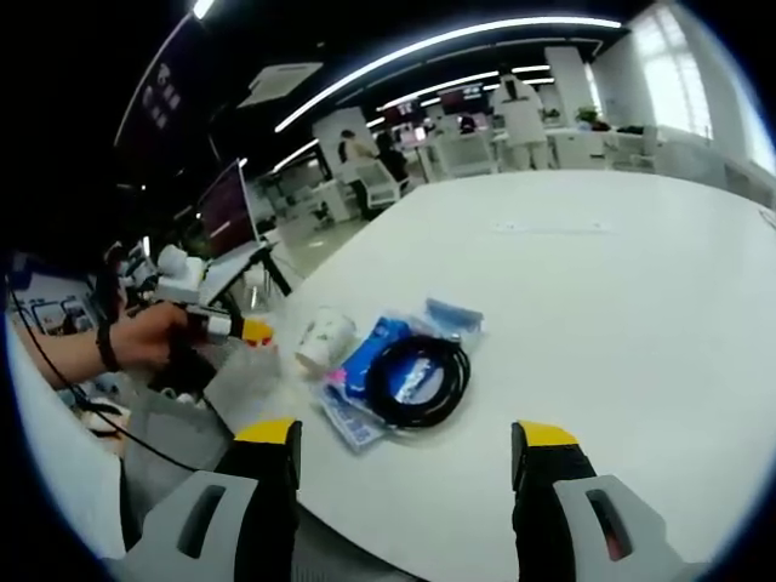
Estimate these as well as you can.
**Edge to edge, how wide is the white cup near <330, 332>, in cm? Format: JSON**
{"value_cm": 6.0}

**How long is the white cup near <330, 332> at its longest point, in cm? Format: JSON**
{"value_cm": 9.2}

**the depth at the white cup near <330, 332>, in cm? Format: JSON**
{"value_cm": 34.6}

